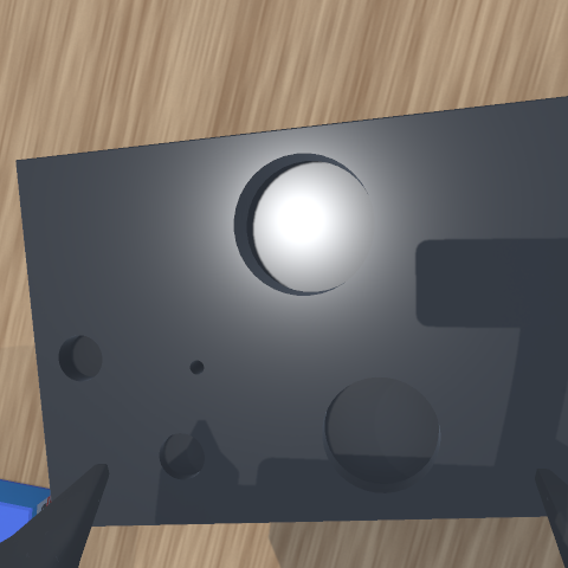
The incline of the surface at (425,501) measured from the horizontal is 0°.
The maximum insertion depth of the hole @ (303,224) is 1.8 cm.
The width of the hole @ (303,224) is 4.5 cm.
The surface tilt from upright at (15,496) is 0°.
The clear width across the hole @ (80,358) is 1.6 cm.
